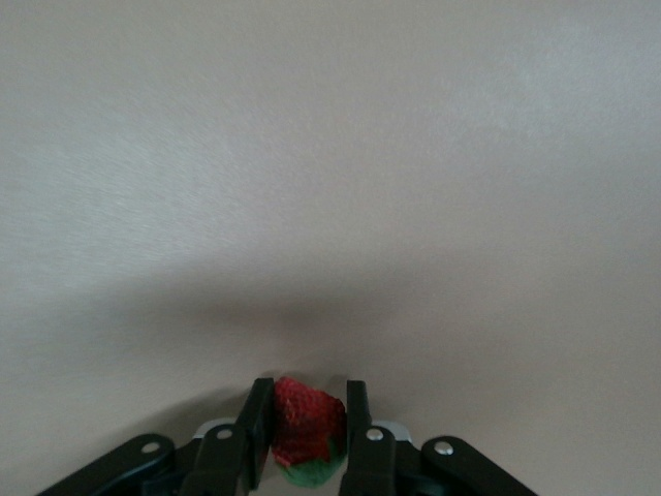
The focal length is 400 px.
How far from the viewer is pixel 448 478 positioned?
9.9 cm

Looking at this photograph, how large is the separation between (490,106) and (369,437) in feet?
0.532

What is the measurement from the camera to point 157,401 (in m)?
0.154

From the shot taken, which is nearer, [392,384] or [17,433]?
[17,433]

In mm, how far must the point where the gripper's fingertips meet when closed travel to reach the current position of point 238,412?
29

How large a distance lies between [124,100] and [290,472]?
15.0cm

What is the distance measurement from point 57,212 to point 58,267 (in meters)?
0.020

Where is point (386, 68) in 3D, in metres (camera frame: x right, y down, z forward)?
(0.024, -0.083, 0.180)

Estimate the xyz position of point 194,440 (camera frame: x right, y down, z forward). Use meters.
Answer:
(-0.043, 0.059, 0.124)

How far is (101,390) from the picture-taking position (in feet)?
0.488

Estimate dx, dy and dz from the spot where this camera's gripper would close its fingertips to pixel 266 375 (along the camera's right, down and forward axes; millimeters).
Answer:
(-17, -11, 1)

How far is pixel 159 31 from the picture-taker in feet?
0.506

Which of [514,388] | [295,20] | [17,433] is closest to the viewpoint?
[17,433]

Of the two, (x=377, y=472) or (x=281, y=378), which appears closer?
(x=377, y=472)

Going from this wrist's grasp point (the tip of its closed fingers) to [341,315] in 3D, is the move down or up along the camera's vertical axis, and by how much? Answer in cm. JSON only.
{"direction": "up", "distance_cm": 3.5}

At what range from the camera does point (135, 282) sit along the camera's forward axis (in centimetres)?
15.2

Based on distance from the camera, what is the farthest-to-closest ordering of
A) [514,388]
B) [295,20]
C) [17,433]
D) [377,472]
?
[514,388], [295,20], [17,433], [377,472]

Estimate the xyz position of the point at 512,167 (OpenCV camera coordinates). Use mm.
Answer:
(89, -42, 199)

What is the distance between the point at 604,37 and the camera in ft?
0.703

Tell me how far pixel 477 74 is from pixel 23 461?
24.7 cm

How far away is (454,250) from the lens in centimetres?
19.0

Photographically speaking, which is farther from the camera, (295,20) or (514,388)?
(514,388)

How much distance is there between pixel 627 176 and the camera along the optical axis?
0.719ft

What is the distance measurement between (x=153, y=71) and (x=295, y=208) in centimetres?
7.6

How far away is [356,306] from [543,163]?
4.83 inches

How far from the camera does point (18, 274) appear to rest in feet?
0.464

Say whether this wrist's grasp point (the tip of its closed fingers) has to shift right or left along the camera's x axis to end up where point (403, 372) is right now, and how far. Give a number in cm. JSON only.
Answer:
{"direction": "right", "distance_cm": 4.2}
